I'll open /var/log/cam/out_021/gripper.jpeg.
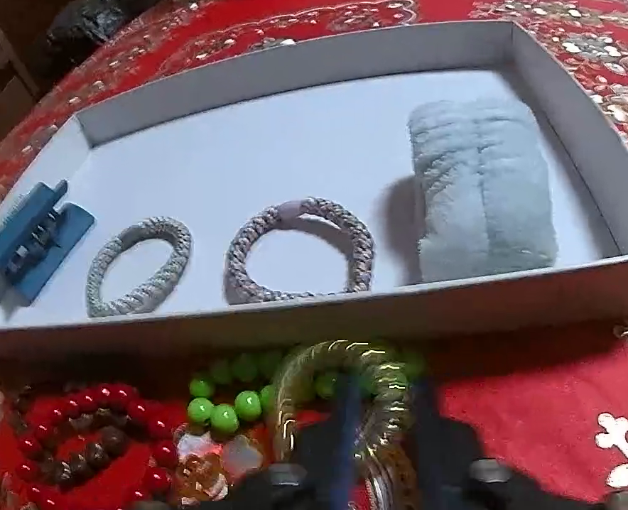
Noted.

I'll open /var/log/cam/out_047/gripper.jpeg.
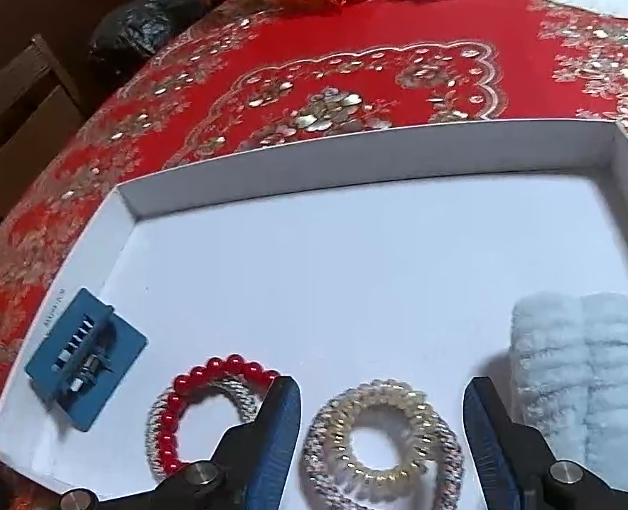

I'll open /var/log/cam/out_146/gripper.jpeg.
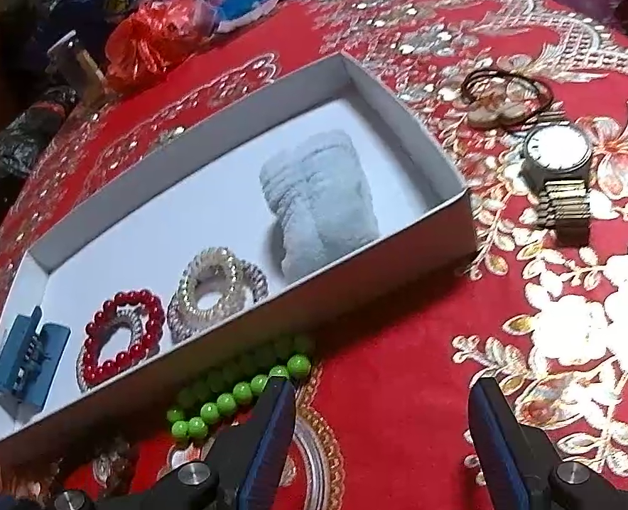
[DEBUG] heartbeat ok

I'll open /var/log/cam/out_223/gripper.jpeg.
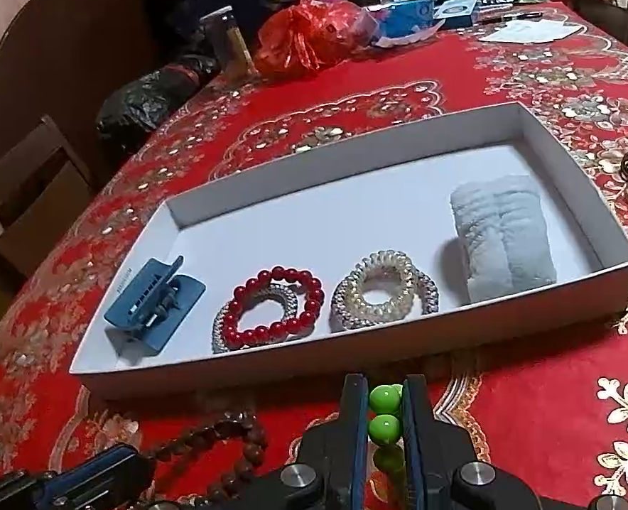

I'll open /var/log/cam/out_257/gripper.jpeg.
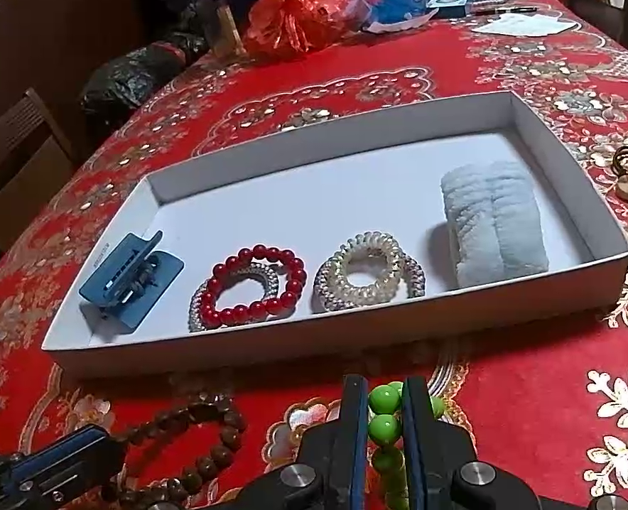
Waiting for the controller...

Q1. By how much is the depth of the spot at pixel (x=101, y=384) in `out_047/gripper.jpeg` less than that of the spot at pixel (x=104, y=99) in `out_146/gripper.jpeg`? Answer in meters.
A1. 0.614 meters

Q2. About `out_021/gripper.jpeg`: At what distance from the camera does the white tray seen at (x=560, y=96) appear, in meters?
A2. roughly 0.185 meters

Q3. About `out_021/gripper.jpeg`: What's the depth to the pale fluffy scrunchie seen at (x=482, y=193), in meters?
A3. roughly 0.130 meters

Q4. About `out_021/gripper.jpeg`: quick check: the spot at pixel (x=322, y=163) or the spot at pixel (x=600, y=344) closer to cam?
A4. the spot at pixel (x=600, y=344)

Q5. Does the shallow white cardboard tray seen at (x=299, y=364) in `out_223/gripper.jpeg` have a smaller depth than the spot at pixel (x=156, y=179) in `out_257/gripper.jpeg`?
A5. yep

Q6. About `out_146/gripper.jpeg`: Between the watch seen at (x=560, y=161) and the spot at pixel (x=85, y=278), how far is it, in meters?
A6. roughly 0.343 meters

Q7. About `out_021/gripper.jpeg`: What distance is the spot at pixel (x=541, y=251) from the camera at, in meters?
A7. roughly 0.117 meters

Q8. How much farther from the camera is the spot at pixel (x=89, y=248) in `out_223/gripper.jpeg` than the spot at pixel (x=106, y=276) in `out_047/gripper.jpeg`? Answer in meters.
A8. 0.222 meters

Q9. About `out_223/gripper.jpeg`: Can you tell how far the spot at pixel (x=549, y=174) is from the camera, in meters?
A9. roughly 0.277 meters

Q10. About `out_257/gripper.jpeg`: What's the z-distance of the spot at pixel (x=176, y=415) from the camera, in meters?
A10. roughly 0.211 meters

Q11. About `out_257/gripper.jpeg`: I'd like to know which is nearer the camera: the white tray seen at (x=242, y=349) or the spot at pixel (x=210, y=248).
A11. the white tray seen at (x=242, y=349)

